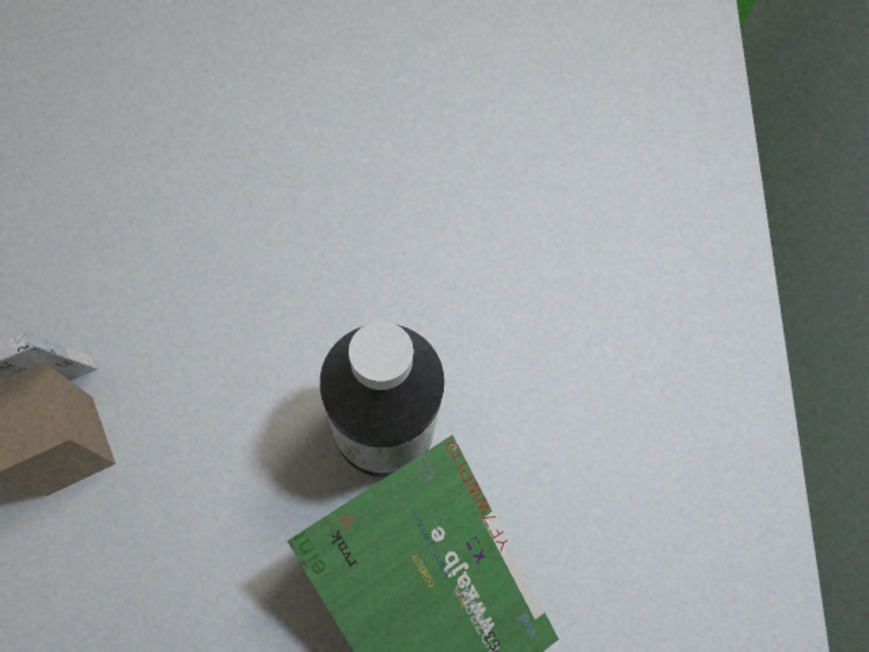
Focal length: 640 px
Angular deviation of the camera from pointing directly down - 24 deg
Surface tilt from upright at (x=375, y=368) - 90 deg
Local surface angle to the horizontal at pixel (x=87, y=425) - 90 deg
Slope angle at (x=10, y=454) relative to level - 0 deg
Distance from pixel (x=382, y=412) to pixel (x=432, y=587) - 0.11 meters
